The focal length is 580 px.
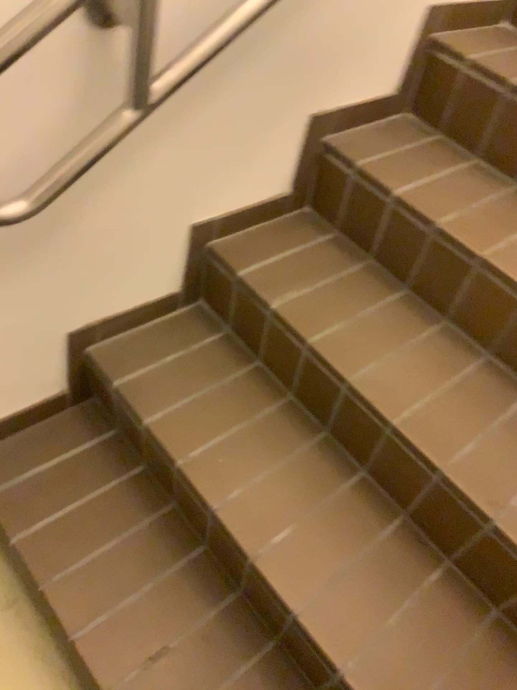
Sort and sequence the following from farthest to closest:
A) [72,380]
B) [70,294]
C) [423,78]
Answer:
[423,78]
[72,380]
[70,294]

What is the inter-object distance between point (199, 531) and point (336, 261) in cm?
63

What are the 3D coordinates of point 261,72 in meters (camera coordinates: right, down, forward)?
(0.01, -0.46, 1.00)

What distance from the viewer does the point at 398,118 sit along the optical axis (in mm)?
1338

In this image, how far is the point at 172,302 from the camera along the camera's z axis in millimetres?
1280

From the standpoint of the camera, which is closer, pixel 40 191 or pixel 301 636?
pixel 40 191

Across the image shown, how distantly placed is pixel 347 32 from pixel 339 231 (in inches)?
15.9

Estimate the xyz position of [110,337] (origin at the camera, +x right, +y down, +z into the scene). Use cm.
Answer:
(-31, 0, 121)

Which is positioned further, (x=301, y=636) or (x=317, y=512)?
(x=317, y=512)

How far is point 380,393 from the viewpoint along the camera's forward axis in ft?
3.36

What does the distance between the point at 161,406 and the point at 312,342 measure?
0.32 meters

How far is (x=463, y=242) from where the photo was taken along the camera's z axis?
110 centimetres

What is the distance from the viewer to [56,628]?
1.01m

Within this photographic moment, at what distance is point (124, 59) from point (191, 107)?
0.18 m

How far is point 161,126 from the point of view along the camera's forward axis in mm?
956

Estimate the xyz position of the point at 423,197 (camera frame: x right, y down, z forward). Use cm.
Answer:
(33, -28, 116)

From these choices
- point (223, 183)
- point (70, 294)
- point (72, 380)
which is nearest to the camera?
point (70, 294)

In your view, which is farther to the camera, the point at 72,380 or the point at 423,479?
the point at 72,380

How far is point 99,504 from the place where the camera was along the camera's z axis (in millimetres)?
1148

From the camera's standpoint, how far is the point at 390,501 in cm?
107

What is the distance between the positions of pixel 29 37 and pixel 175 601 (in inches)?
36.2

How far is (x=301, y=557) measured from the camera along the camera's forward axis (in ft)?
3.20

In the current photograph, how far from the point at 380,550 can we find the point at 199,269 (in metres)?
0.66
